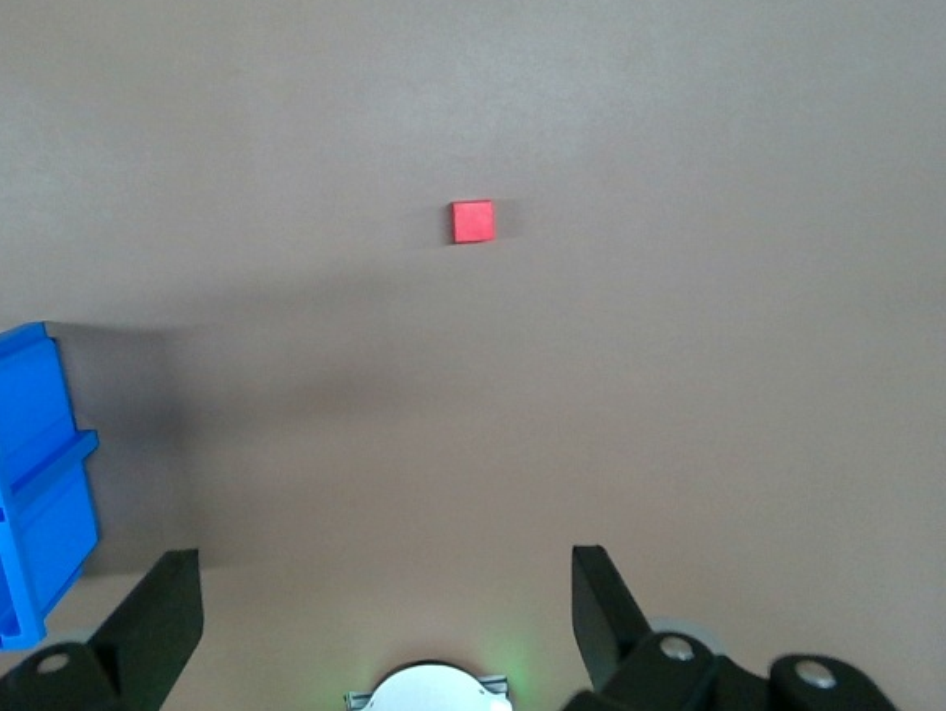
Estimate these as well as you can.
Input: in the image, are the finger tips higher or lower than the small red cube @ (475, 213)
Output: In the image, the finger tips appear lower than the small red cube @ (475, 213).
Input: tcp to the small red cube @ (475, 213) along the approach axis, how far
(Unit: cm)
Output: Close to 41.3 cm.
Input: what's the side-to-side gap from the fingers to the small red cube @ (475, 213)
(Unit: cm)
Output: Roughly 5.6 cm right for the small red cube @ (475, 213).
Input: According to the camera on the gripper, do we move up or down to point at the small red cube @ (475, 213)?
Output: I'd say up.
